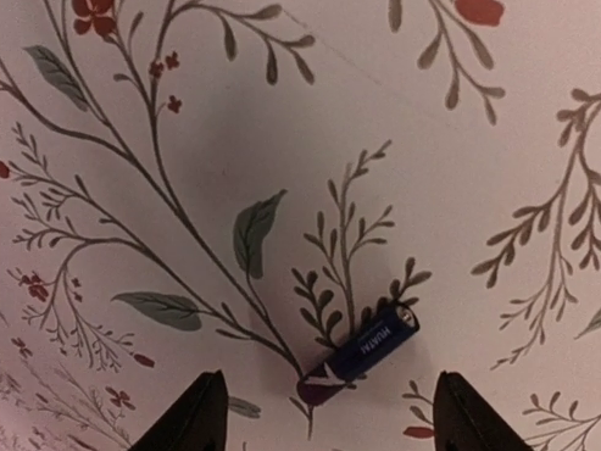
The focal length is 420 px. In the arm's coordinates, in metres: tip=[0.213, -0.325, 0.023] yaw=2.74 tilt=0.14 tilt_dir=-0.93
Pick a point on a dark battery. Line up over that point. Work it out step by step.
Dark battery: at (394, 324)
Going straight down, the gripper lands at: (338, 348)
Gap right in the image ≈ 0.014 m
Gap up in the image ≈ 0.009 m
Image right, in the arm's axes = (cos(yaw), sin(yaw)) = (cos(2.74), sin(2.74)) = (-0.920, 0.391)
Image up, in the arm's axes = (-sin(yaw), cos(yaw)) = (-0.391, -0.920)
Move = gap right × image right + gap up × image up = 0.014 × (-0.920, 0.391) + 0.009 × (-0.391, -0.920) = (-0.016, -0.003) m
Goal = tip + move = (0.213, -0.325) + (-0.016, -0.003) = (0.197, -0.328) m
Distance to move = √((-0.016)² + (-0.003)²) = 0.016 m
Lined up before moving (within 0.02 m)? 0.016 < 0.02, so yes
